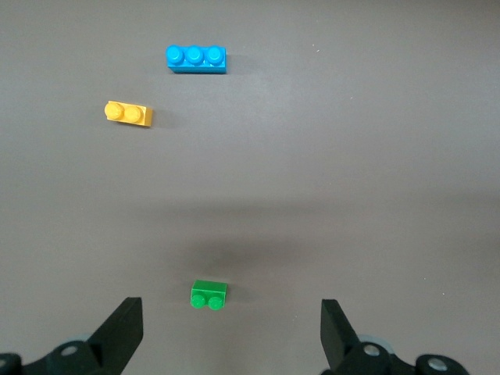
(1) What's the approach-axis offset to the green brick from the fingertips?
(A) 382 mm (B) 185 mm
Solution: (A)
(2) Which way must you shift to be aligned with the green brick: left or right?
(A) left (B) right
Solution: (A)
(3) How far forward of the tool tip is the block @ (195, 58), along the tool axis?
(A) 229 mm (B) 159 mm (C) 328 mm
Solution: (C)
